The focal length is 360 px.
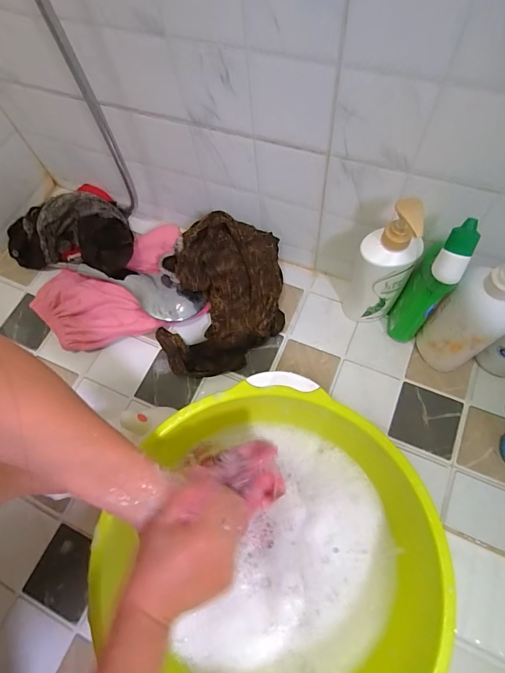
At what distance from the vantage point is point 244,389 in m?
0.450

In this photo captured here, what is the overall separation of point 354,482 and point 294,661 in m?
0.209

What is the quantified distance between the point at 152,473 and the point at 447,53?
46.3 centimetres

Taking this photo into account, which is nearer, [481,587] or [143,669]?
[143,669]

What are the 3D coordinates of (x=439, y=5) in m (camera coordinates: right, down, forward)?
(0.152, -0.269, 0.295)

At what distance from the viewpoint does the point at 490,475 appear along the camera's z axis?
52.7 centimetres

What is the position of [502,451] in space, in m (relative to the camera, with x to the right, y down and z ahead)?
(0.363, 0.166, 0.527)

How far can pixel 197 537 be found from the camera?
31.0 cm

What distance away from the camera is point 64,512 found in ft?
1.813

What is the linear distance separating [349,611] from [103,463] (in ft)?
1.145

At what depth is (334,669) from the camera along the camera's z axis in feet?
1.339

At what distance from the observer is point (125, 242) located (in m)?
0.671

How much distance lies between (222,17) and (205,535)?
504 millimetres

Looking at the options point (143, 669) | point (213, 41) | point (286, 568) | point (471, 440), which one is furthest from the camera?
point (471, 440)

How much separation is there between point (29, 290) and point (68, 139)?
29.7 centimetres

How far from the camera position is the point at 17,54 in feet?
1.780

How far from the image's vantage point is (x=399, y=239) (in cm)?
45.4

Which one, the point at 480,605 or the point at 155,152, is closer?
the point at 480,605

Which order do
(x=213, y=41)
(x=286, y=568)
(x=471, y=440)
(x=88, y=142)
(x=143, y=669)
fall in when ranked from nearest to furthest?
(x=143, y=669) → (x=213, y=41) → (x=286, y=568) → (x=471, y=440) → (x=88, y=142)

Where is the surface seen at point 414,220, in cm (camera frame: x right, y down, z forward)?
(18.2, -13.1, 40.8)

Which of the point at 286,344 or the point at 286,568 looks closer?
the point at 286,568

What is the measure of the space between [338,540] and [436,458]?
204mm

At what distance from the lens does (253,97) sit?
0.429 m
